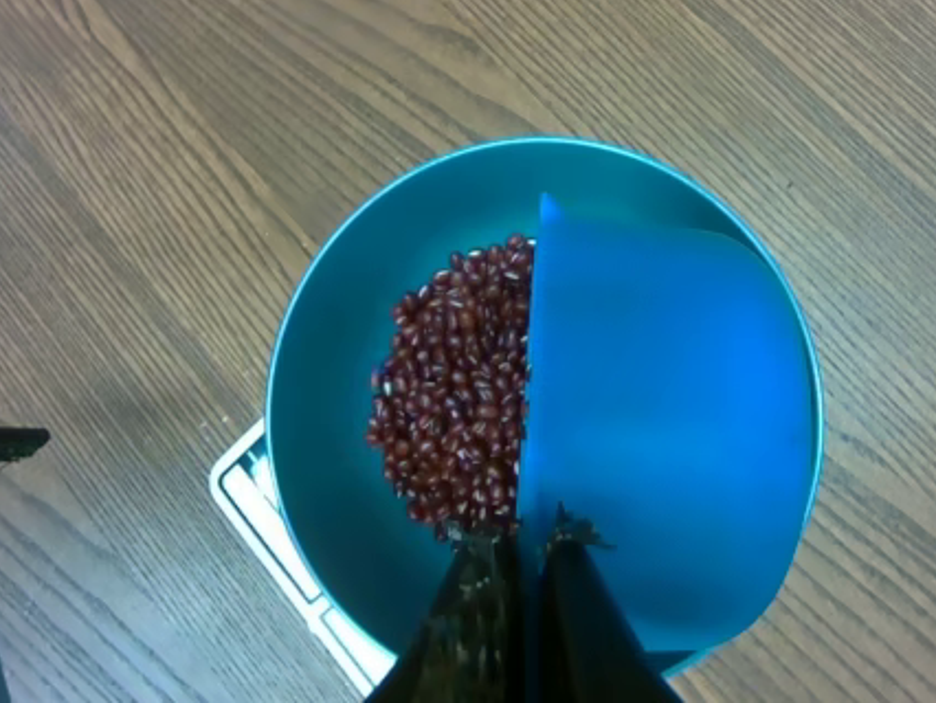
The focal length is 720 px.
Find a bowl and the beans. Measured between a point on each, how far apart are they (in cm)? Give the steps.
Bowl: pixel (293, 396), depth ≈ 23.0 cm
Beans: pixel (460, 387), depth ≈ 26.5 cm
Offset in the image plane ≈ 5.0 cm
Depth offset = 26.5 − 23.0 = 3.5 cm
Straight-line distance = √(offset in the image plane² + depth offset²) = √(5.0² + 3.5²) = 6.1 cm
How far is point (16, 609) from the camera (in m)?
0.326
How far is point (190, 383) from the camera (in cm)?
33.0
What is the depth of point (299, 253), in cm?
33.2
